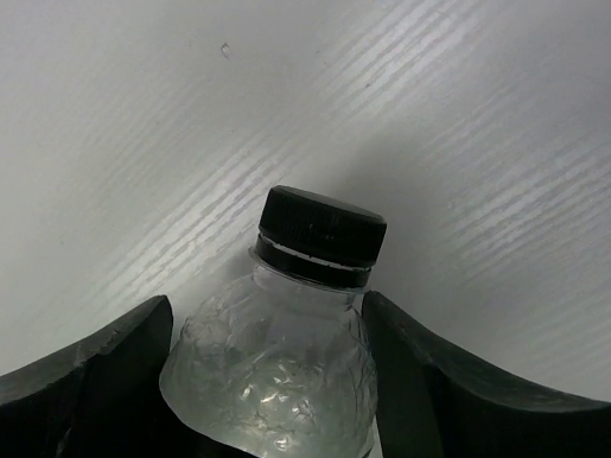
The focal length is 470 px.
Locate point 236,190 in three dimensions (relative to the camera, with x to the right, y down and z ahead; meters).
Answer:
(-0.024, -0.014, 0.166)

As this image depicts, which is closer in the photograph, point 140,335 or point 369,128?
point 140,335

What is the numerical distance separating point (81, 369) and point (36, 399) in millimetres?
16

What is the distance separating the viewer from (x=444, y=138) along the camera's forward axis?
0.152 meters

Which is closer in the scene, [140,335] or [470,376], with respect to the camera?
[470,376]

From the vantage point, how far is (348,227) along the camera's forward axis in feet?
0.397

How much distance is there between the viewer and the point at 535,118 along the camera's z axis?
0.147 meters

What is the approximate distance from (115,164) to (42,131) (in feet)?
0.108

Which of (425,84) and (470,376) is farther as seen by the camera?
(425,84)

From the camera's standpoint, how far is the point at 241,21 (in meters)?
0.157

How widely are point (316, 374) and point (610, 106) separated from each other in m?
0.117

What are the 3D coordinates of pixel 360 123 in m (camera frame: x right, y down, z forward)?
(0.018, -0.034, 0.156)

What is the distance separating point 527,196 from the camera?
15.1 centimetres

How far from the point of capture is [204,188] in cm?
16.8

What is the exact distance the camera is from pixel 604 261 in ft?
0.494

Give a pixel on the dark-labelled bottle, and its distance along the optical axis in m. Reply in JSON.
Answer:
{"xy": [269, 375], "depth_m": 0.111}

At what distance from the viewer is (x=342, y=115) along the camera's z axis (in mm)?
156

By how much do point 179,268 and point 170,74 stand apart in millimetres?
70
